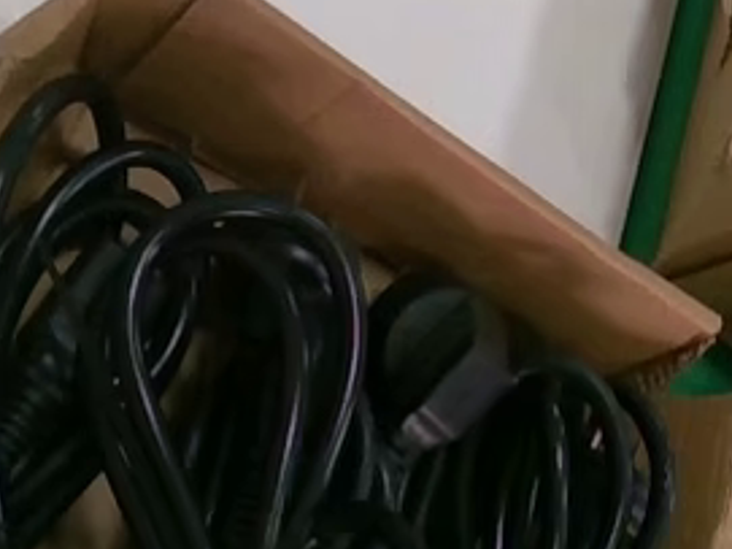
How far does pixel column 509, row 436 lie from the point of view of this shot?
=> 277mm
In three-dimensional space, how far apart are pixel column 563, row 404 and pixel column 730, row 114?
=> 125mm
is pixel column 436, row 501 nearer to camera compared to pixel column 546, row 74
=> yes
For the log: distance between pixel column 52, row 247 and pixel column 711, row 266?
=> 207mm
